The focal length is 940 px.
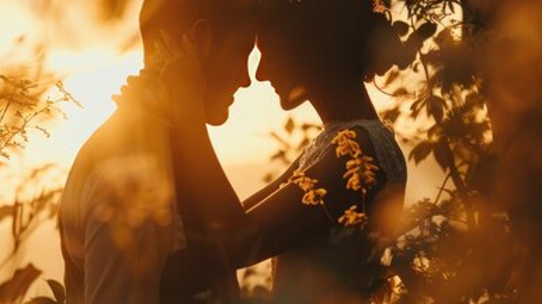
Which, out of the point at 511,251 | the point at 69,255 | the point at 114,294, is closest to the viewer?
the point at 114,294

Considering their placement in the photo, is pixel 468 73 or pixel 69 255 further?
pixel 468 73

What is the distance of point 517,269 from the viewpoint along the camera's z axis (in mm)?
3050

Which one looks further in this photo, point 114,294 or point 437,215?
point 437,215

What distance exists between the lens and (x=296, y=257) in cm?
307

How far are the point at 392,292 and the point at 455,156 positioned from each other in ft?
3.18

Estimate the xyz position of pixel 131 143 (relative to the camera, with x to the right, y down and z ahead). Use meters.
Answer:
(-0.35, -0.02, 2.34)

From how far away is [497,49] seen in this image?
3.12 metres

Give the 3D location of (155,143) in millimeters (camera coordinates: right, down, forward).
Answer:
(-291, -21, 2360)

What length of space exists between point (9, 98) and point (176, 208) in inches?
18.9

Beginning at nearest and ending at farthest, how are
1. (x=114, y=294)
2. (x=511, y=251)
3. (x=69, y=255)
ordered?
(x=114, y=294) → (x=69, y=255) → (x=511, y=251)

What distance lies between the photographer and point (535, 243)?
292cm

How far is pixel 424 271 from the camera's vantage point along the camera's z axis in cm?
294

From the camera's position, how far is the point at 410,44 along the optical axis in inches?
136

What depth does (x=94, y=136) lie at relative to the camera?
246cm

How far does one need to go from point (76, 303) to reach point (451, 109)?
1.93 metres

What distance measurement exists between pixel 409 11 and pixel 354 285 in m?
1.62

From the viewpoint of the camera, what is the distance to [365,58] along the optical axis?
3366 millimetres

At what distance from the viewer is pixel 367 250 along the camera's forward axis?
8.59ft

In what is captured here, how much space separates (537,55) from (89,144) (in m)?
1.61

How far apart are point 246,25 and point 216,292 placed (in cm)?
125

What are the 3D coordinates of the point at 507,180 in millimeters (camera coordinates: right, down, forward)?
(781, 93, 3121)

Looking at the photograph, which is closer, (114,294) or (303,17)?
(114,294)
